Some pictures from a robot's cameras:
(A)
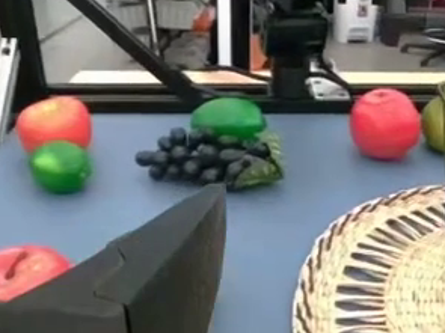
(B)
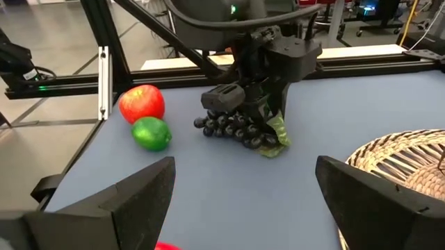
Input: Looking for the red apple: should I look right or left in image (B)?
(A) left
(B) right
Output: A
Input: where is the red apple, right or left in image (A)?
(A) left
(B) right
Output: B
